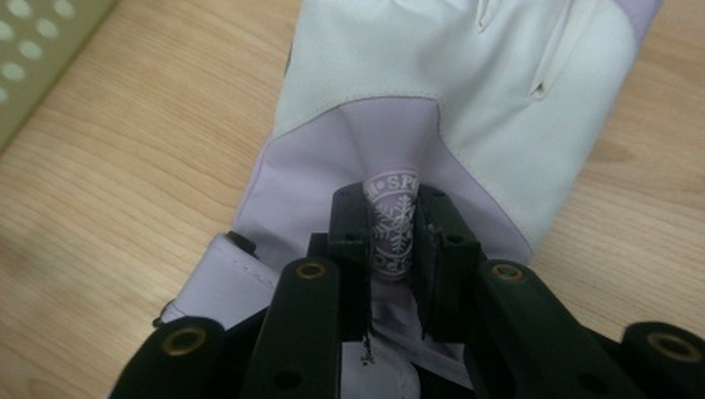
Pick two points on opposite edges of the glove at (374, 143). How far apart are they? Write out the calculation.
True size ≈ 8.9 cm
Endpoints: (279, 101), (551, 222)
Apparent size = sqrt((551 - 279)^2 + (222 - 101)^2) = 298 px
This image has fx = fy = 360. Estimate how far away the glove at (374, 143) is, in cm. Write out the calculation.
Distance from the camera = focal length * true size / apparent size = 360 * 8.9 / 298 = 10.8 cm
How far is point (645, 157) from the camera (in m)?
0.167
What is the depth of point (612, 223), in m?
0.161
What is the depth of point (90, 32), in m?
0.221
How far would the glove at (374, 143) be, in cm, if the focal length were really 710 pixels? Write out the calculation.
Distance from the camera = focal length * true size / apparent size = 710 * 8.9 / 298 = 21.2 cm
